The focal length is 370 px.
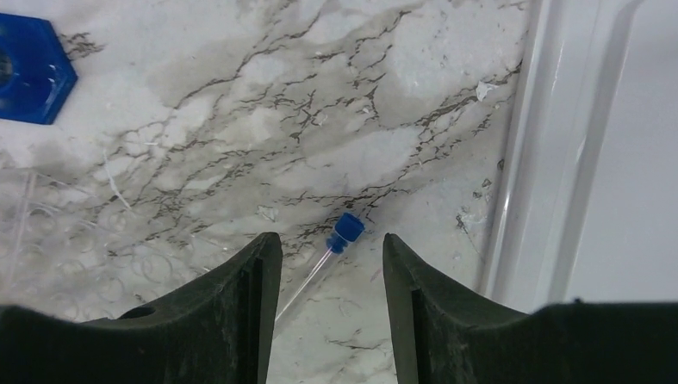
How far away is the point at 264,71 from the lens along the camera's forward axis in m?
0.182

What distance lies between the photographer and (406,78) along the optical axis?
7.00 inches

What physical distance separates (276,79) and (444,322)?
0.489 ft

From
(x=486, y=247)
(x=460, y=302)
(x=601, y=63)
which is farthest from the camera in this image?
(x=486, y=247)

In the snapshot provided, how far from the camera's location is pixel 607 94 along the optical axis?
162mm

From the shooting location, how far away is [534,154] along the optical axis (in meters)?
0.169

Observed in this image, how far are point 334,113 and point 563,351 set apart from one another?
0.531 feet

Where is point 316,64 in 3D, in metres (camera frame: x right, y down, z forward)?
(-0.011, -0.061, 0.180)

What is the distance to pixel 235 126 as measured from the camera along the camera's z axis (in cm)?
18.8

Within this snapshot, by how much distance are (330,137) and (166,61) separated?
8.9 centimetres

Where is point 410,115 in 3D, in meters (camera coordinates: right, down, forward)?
(0.035, -0.037, 0.181)

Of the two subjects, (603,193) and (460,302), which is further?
(603,193)

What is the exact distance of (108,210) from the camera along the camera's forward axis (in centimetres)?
20.2

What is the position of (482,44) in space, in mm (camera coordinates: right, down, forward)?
(67, -69, 172)

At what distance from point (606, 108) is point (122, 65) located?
229 millimetres

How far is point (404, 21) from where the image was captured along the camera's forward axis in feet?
0.568

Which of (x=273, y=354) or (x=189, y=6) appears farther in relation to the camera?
(x=273, y=354)

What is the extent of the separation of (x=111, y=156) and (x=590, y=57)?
0.771 feet

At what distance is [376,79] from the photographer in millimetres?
179

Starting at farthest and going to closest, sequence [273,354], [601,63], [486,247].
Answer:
[273,354] > [486,247] > [601,63]

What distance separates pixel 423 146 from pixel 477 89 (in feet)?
0.120

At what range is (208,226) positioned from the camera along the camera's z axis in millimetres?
199

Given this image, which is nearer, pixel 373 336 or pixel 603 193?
pixel 603 193
